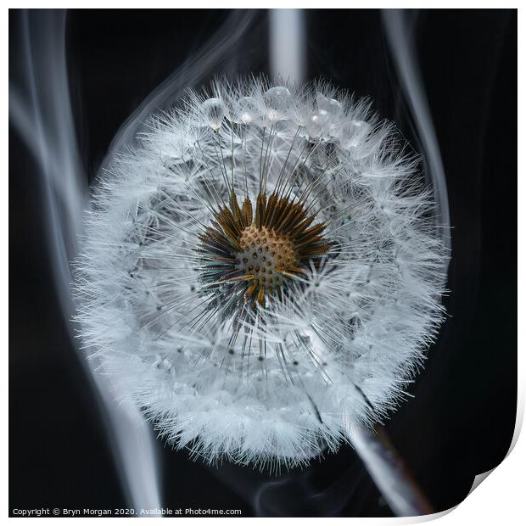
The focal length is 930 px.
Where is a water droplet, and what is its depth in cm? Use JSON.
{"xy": [325, 118], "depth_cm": 10.6}
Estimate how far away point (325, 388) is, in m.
0.099
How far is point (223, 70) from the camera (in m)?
0.112
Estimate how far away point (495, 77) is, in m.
0.113
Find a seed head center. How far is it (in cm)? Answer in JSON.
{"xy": [265, 255], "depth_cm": 10.6}
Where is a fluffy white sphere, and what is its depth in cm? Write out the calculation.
Pixel: (263, 270)
Edges: (212, 460), (307, 86)
Size in pixels = sqrt((307 - 212)**2 + (460 - 86)**2) = 386 px
True size ~ 4.4 cm
Depth = focal length * true size / size in pixels = 930 * 4.4 / 386 = 10.6 cm
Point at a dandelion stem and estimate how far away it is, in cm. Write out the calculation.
Pixel: (389, 472)
Edges: (357, 426), (419, 514)
Size in pixels = sqrt((419 - 357)**2 + (514 - 426)**2) = 108 px
True size ~ 1.3 cm
Depth = focal length * true size / size in pixels = 930 * 1.3 / 108 = 11.2 cm
